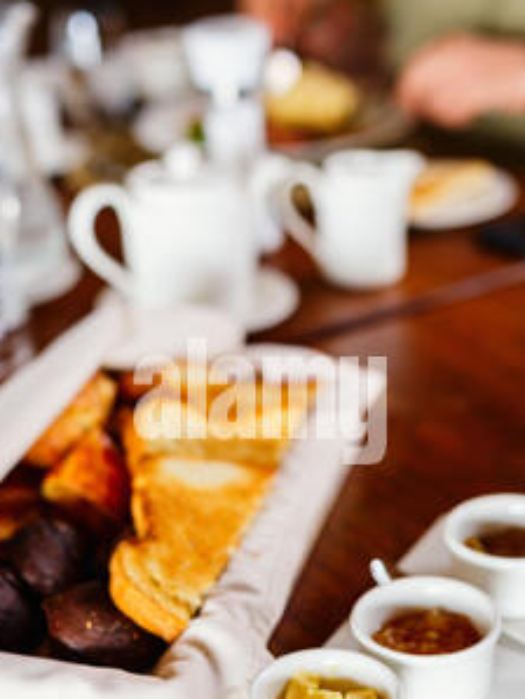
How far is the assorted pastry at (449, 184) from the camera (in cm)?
135.5
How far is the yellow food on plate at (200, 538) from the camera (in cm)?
69.9
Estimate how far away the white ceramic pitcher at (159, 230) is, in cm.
109.4
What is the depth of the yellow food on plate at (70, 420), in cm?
80.7
